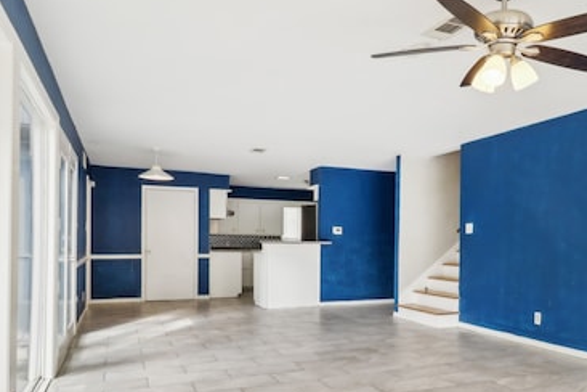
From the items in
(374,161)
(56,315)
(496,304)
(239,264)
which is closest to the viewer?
(56,315)

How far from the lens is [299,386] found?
3.73 metres

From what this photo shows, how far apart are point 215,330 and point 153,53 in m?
3.60

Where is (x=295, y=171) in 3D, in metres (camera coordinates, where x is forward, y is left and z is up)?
(9.41, -0.09, 0.45)

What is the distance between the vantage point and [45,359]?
4.18 m

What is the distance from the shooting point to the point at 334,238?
28.1 feet

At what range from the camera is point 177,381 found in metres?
3.97

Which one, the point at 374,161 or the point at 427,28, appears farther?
the point at 374,161

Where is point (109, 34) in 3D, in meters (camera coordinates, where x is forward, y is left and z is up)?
(3.56, 1.18, 1.05)

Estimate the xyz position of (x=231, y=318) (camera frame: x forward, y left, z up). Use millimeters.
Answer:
(7094, 862, -1790)

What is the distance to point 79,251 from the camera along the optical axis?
7.59 m

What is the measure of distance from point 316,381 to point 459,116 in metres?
3.15

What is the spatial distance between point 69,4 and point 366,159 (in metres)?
5.44

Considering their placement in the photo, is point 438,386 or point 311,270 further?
point 311,270

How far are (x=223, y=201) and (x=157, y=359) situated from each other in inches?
219

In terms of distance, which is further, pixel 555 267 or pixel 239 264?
pixel 239 264

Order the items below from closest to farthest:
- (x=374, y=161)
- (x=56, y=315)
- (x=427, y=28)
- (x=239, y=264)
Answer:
(x=427, y=28)
(x=56, y=315)
(x=374, y=161)
(x=239, y=264)

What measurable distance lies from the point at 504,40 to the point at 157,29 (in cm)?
218

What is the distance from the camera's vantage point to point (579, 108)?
15.2ft

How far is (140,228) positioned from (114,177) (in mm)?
1033

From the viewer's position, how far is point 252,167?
9.20 metres

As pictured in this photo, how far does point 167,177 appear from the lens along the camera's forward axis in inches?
302

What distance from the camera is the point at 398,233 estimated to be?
7616 millimetres
